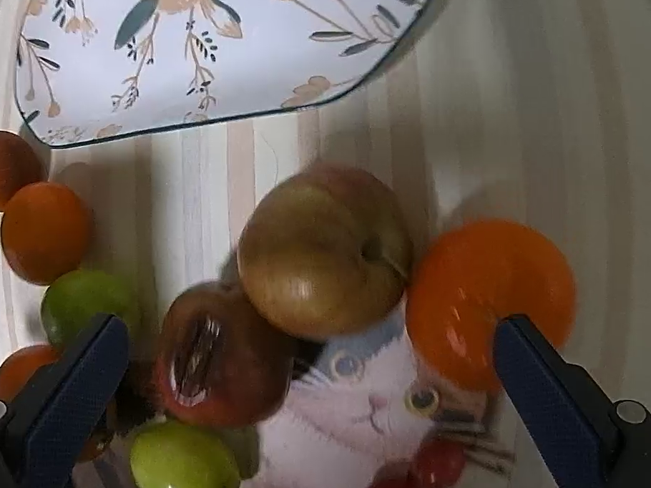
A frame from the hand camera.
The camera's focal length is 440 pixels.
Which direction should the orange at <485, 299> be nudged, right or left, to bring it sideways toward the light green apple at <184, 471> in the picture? left
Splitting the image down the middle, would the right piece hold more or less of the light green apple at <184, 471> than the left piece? less
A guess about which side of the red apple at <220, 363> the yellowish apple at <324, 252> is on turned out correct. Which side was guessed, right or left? right
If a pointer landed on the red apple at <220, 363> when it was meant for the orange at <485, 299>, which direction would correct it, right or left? right
